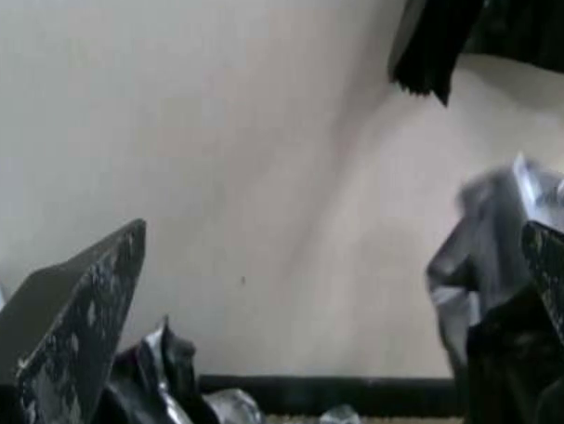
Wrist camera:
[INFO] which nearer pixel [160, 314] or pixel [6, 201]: pixel [6, 201]
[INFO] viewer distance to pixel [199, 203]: 48.2 centimetres
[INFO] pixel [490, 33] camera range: 39.3 centimetres
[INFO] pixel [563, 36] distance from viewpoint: 38.5 centimetres
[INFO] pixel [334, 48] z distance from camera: 42.1 centimetres
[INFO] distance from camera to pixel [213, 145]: 45.6 centimetres
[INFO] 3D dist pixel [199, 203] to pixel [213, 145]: 5.4 centimetres
